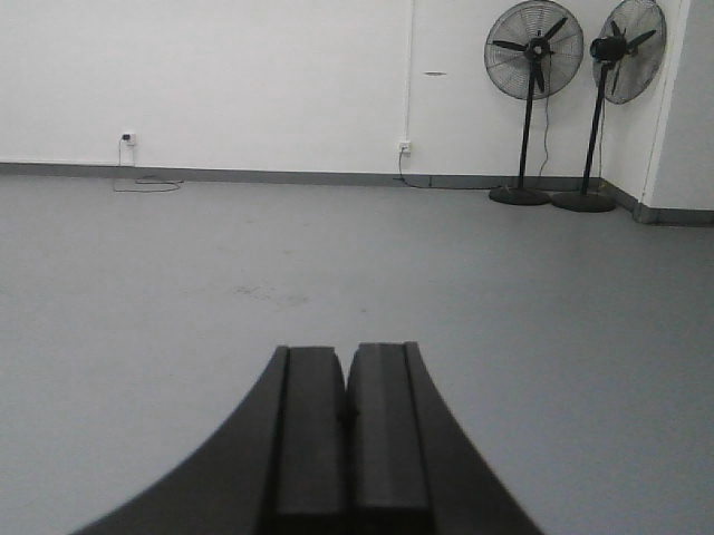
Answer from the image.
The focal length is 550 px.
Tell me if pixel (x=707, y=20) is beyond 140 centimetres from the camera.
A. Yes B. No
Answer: A
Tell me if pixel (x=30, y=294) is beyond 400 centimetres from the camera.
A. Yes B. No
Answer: B
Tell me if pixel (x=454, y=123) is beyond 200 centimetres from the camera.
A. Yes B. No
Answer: A
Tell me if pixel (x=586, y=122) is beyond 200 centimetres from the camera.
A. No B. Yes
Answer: B
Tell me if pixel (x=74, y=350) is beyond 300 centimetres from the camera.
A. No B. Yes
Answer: A
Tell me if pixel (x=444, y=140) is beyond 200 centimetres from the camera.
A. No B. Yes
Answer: B
